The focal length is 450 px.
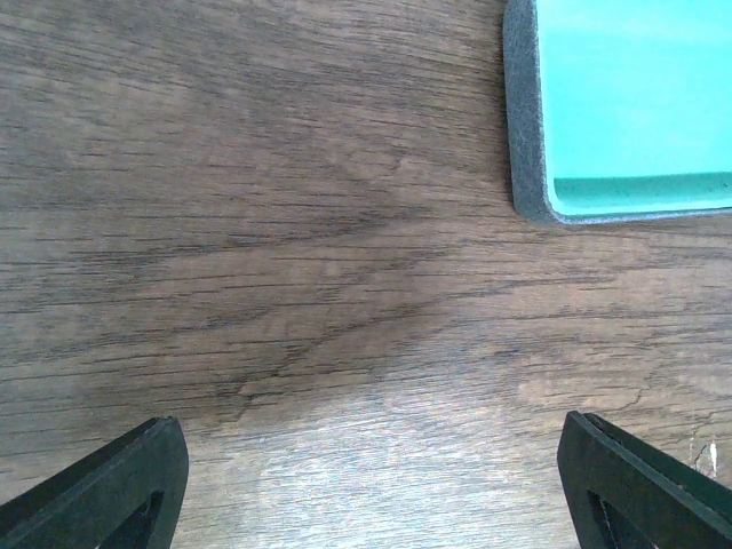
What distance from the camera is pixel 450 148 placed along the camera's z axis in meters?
0.124

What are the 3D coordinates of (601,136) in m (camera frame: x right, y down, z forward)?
(0.071, -0.044, 0.137)

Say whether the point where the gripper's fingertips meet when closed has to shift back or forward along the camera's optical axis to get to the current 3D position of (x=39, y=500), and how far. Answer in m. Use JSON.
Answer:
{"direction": "back", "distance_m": 0.035}

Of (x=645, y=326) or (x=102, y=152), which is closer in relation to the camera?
(x=102, y=152)

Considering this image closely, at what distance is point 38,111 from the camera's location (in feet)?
0.321

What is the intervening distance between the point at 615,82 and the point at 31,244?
0.165m

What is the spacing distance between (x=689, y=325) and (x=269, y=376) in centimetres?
13.9

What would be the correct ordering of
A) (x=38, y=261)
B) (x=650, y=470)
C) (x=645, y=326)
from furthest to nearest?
(x=645, y=326)
(x=38, y=261)
(x=650, y=470)

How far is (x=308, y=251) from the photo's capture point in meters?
0.115

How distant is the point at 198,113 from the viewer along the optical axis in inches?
4.20

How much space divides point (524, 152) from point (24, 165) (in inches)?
4.72

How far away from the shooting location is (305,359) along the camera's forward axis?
0.117 metres

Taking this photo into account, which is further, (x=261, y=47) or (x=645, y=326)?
(x=645, y=326)

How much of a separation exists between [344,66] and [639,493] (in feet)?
0.362

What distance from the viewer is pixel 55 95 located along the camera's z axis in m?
0.099

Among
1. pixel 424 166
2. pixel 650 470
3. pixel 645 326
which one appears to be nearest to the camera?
pixel 650 470

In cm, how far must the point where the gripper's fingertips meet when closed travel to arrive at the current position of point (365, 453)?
3.1

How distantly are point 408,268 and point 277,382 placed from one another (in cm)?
4.6

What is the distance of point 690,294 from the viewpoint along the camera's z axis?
5.91 inches

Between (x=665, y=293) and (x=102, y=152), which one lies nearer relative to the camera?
(x=102, y=152)

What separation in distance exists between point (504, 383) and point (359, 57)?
10.0 cm

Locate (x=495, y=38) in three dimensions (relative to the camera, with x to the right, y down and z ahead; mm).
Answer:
(36, -68, 126)

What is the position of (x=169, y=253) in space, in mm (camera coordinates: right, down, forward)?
(-48, -6, 107)

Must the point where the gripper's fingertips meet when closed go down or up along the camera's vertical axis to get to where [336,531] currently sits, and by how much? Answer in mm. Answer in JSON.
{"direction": "down", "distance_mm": 34}

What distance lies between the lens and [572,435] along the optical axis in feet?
0.294

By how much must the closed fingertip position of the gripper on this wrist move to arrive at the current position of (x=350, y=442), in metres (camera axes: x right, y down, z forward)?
(-0.006, 0.010, 0.026)

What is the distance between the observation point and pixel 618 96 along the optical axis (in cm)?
13.8
